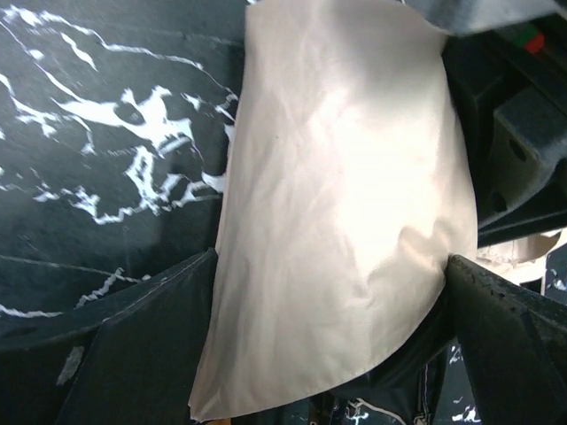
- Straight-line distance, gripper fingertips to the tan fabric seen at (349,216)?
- approx. 4.3 cm
